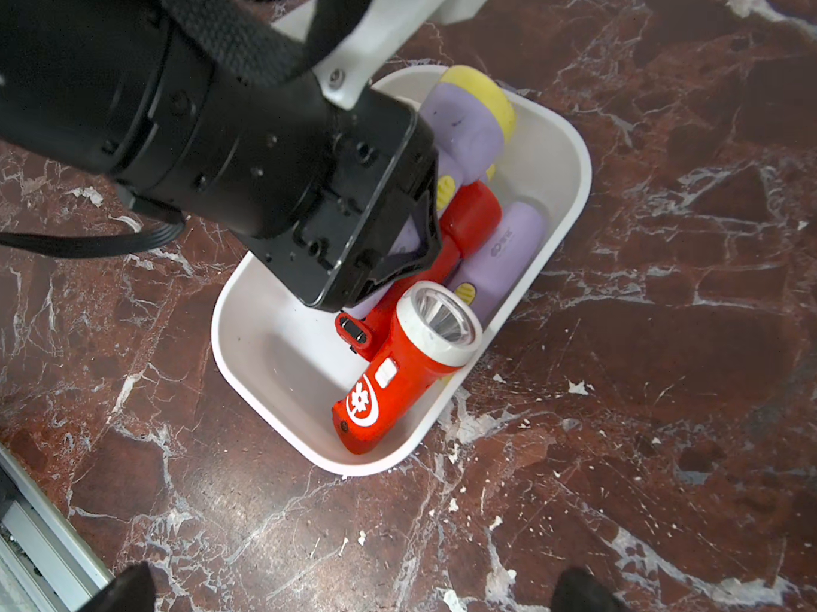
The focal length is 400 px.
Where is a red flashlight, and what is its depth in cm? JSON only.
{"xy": [432, 344], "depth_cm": 20.4}
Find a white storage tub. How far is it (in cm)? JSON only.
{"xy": [285, 359], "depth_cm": 32.7}
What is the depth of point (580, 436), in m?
0.265
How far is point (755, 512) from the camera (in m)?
0.233
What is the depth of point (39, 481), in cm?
36.8
